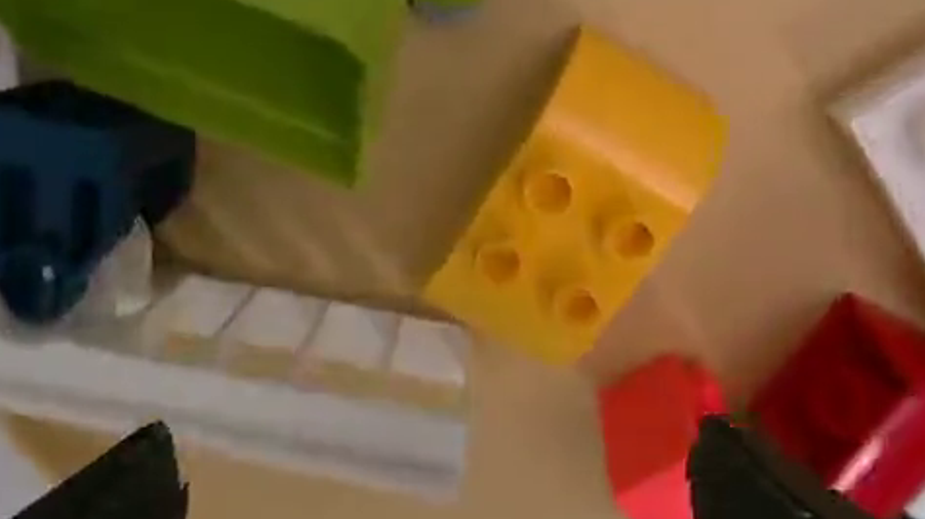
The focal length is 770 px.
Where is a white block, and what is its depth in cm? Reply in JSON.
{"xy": [215, 383], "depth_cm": 13.2}
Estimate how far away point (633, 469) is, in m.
0.145
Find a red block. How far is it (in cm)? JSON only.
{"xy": [652, 443], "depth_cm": 14.6}
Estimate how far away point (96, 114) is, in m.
0.132
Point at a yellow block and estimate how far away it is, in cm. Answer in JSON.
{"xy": [582, 198], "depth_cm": 13.1}
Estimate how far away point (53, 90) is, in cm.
13.9
